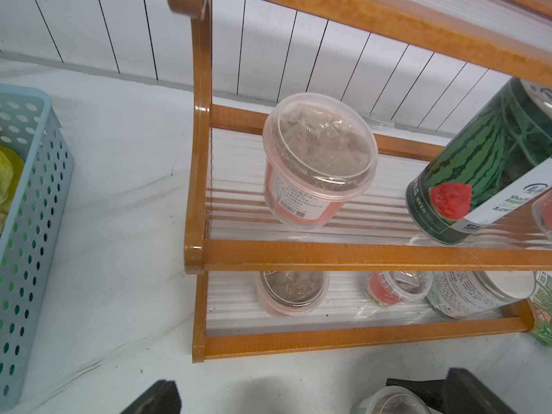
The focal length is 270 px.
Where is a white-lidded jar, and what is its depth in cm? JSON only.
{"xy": [318, 139], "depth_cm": 17.2}
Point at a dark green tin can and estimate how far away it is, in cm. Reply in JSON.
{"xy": [539, 132], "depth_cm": 16.0}
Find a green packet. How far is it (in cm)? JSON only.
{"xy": [549, 295], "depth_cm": 47.6}
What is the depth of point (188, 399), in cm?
27.1
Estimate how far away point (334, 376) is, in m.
0.323
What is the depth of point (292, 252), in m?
0.196
